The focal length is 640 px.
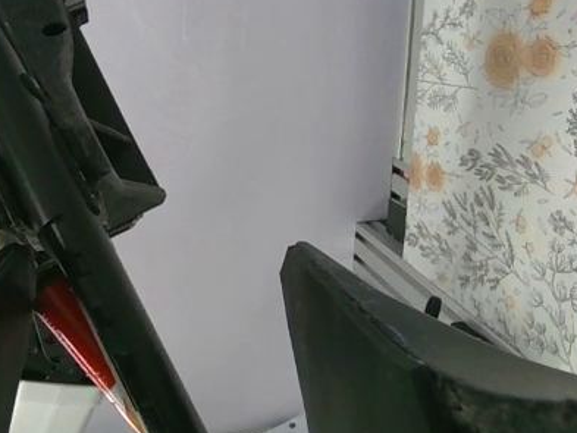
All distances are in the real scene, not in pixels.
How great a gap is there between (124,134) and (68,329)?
9.8 cm

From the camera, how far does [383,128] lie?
0.777 metres

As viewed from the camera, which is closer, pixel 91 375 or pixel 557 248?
pixel 91 375

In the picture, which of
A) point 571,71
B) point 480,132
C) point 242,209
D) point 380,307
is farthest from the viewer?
point 242,209

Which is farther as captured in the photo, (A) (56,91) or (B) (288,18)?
(B) (288,18)

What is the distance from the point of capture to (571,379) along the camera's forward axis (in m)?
0.079

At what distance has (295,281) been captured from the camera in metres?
0.143

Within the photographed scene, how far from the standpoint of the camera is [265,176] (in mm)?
749

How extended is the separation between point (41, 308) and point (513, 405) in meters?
0.104

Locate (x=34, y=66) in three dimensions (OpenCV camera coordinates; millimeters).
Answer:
(-72, -43, 169)

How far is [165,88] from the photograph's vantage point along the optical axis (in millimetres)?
670

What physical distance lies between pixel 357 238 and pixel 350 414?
2.344ft

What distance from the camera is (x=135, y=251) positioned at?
2.392 ft

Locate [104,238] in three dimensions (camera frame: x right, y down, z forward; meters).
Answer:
(-0.037, 0.005, 0.124)

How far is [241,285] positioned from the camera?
0.793 meters

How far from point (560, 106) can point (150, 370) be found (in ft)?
1.437

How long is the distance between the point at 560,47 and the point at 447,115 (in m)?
0.144

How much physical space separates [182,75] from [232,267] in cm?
24.4

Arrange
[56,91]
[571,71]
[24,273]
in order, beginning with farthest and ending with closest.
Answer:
[571,71] → [56,91] → [24,273]

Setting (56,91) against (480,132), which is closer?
(56,91)

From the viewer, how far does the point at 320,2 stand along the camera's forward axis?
0.695 metres

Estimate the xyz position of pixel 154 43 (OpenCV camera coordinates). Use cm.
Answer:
(-14.0, -18.3, 64.8)

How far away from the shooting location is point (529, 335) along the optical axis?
0.547m
